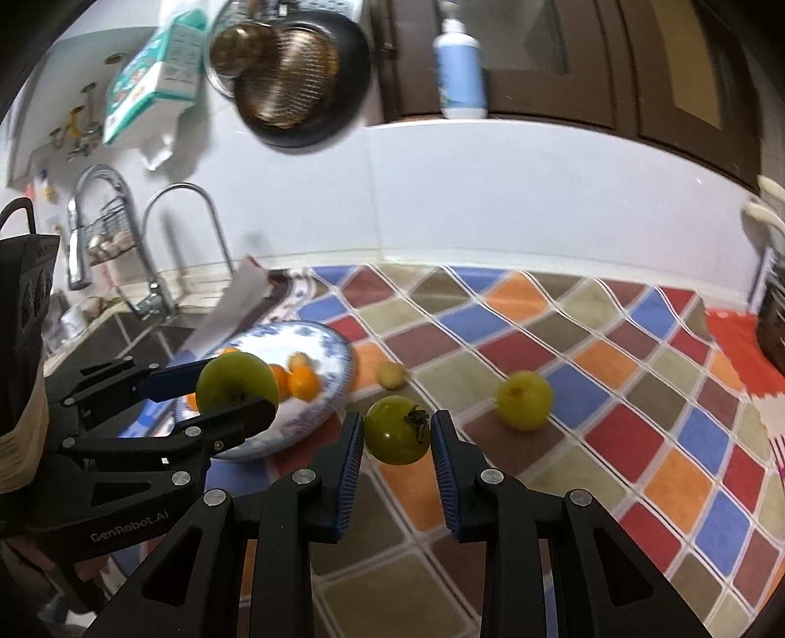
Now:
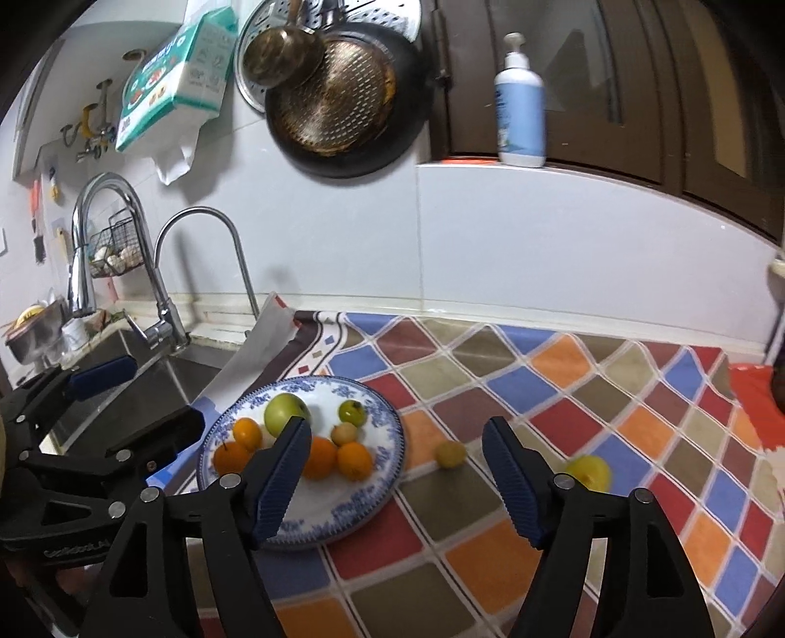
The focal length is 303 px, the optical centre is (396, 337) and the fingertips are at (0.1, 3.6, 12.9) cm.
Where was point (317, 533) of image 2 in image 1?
[265, 446]
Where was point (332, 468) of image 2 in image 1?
[285, 391]
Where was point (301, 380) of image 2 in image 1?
[269, 326]
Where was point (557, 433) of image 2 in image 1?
[505, 360]
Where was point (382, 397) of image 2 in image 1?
[338, 333]
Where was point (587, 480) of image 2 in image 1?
[521, 393]
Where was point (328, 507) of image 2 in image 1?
[277, 424]
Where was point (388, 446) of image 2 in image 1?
[337, 371]
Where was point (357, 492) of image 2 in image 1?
[303, 410]
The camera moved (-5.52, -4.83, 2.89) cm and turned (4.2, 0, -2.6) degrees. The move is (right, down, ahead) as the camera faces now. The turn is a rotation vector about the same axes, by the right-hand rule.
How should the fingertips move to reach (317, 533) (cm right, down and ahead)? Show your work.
Same point in image 1: (265, 446)
Lens distortion: too large to triangulate
Depth ≈ 19.4 cm
Right of the camera ≈ -6.2 cm
Down from the camera ≈ 15.2 cm
From the fingertips = (right, down, depth) - fingertips = (-6.2, 15.2, 19.4) - (0.1, 3.6, 12.9) = (-6.3, 11.6, 6.5) cm
Between the fingers? no
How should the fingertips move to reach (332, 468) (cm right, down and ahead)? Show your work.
Same point in image 1: (285, 391)
Lens distortion: too large to triangulate
Depth ≈ 24.7 cm
Right of the camera ≈ -5.7 cm
Down from the camera ≈ 11.6 cm
From the fingertips = (right, down, depth) - fingertips = (-5.7, 11.6, 24.7) - (0.1, 3.6, 12.9) = (-5.8, 8.0, 11.8) cm
Between the fingers? no
